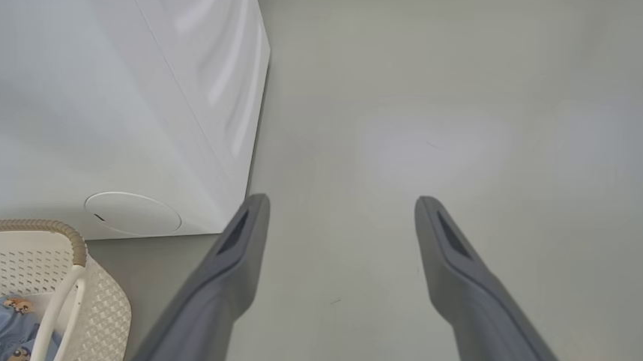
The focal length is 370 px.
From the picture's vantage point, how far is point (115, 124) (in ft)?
1.03

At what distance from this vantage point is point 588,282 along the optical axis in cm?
40.4

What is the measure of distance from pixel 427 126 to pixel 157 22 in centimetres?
40.6

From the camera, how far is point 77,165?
1.190 ft

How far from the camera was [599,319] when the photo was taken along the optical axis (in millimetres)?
382

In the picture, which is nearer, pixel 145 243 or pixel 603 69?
pixel 145 243

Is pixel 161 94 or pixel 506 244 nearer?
pixel 161 94

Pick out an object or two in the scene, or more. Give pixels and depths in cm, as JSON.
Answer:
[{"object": "round cover", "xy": [132, 213], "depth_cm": 43.6}]

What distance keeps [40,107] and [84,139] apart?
0.04m

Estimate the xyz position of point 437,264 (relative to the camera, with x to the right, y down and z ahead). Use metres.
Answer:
(0.026, 0.019, 0.086)

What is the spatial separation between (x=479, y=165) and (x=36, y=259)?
56.0 cm

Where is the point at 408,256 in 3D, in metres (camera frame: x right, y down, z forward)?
(0.102, 0.090, 0.450)

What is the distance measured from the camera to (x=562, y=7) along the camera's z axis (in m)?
0.71

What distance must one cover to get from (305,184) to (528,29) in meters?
0.53

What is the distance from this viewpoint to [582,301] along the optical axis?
15.54 inches

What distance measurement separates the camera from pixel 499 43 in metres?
0.66

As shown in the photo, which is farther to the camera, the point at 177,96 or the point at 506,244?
the point at 506,244

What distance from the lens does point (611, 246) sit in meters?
0.42
